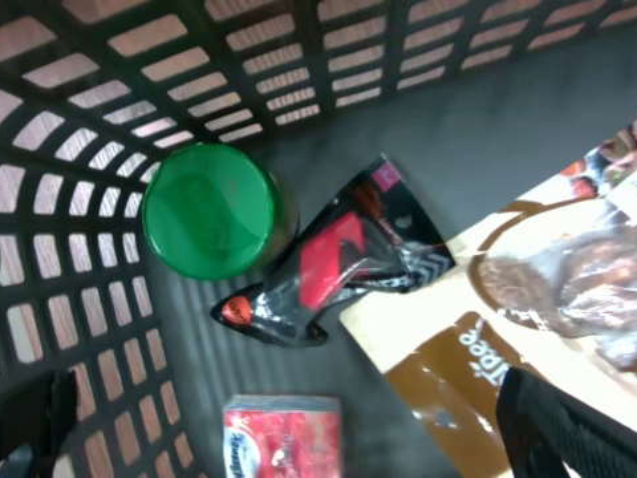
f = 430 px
Which is closest to the camera between the point at 451,283 and the point at 0,32? Reply in plain English.
The point at 0,32.
Would the point at 316,272 be more than 100 mm from the camera in this shot? Reply YES or NO.
YES
Does the point at 13,118 or the point at 332,161 sit farther from the camera? Reply in plain English.
The point at 332,161 is deeper.
How much distance separates the camera from the point at 358,258? Reply in plain English.
The point at 358,258 sits about 262 mm away.
please estimate depth for the point at 283,113
Reply in plain English.
250 mm or so.
Based on this photo, what's the distance between the point at 0,32 and the point at 283,113? Reply in plain English.
Somewhere around 146 mm.
